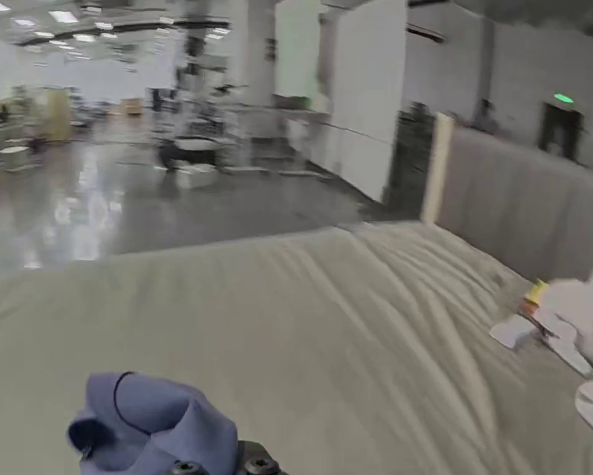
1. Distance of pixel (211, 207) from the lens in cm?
276
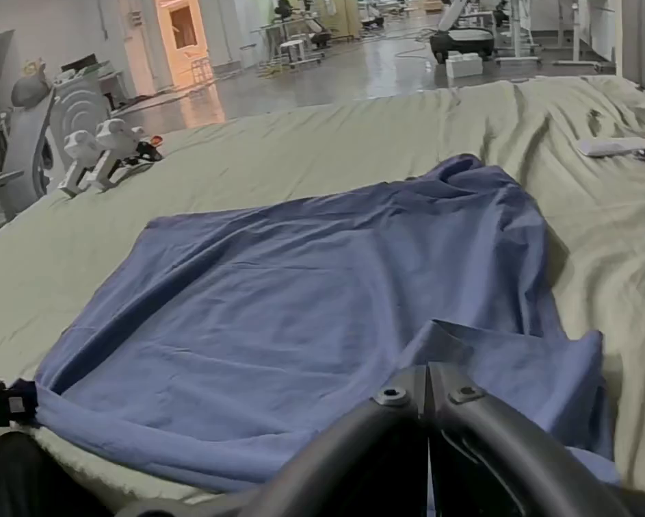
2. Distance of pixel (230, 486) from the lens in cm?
27
